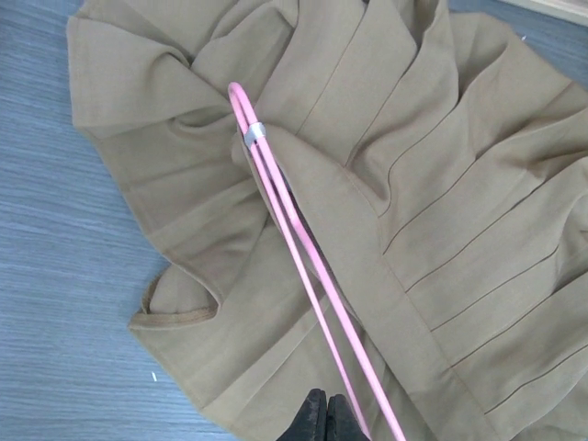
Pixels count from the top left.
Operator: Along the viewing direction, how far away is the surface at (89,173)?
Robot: About 0.278m
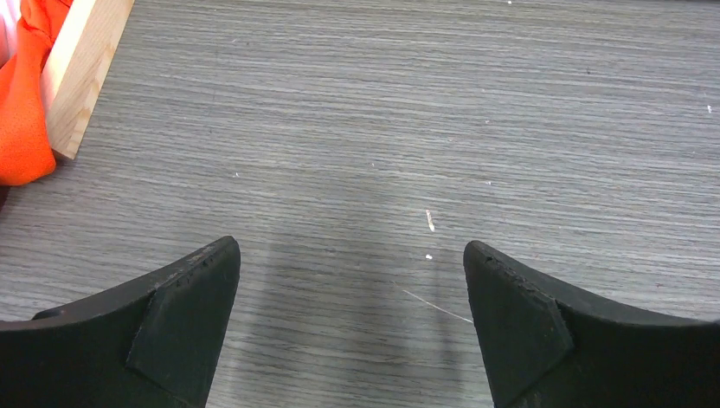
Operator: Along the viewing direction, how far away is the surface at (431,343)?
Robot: About 0.164m
